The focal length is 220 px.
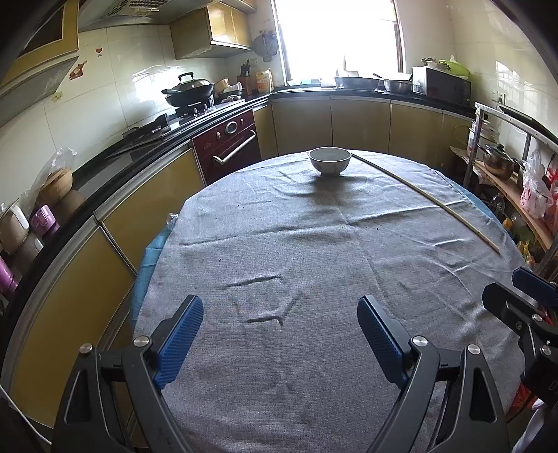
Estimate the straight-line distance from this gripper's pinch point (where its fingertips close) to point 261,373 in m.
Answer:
0.16

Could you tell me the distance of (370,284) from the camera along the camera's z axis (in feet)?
0.95

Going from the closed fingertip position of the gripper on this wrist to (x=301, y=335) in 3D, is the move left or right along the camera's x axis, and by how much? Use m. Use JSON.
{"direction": "right", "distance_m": 0.029}

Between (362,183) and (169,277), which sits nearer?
(169,277)

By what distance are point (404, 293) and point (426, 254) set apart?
101mm

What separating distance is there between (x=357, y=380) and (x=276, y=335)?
0.12 m

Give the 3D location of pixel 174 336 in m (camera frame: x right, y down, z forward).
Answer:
(-0.044, 0.041, 0.076)

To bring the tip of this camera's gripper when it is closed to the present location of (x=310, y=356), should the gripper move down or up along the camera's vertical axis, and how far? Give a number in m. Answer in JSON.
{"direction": "down", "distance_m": 0.107}

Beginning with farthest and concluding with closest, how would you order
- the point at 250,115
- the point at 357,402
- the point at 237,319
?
the point at 250,115 > the point at 237,319 > the point at 357,402

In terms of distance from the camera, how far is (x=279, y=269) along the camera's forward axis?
339 millimetres

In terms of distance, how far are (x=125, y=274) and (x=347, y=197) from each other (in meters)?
0.57

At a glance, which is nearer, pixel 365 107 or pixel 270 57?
pixel 365 107

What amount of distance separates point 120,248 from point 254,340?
0.41m

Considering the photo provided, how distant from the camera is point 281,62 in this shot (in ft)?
4.81

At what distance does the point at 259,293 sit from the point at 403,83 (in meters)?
1.85

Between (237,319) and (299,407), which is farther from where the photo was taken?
(237,319)

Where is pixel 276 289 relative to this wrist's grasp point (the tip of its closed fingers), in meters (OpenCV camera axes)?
(-0.003, 0.039, 0.180)

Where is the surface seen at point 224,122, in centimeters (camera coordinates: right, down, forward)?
(-23.2, -50.2, 80.3)

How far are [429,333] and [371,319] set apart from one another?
0.714 ft

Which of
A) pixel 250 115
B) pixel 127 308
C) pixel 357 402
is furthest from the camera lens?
pixel 250 115

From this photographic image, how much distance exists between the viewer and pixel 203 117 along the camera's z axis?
0.74 meters

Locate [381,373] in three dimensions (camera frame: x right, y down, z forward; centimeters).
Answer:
(12.1, 15.8, 19.6)

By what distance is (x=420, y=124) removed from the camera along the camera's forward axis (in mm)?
1091

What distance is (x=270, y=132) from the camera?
4.445 feet

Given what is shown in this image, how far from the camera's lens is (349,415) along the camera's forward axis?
0.545ft

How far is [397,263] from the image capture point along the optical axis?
31.0 cm

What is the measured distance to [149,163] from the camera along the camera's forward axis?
1.581ft
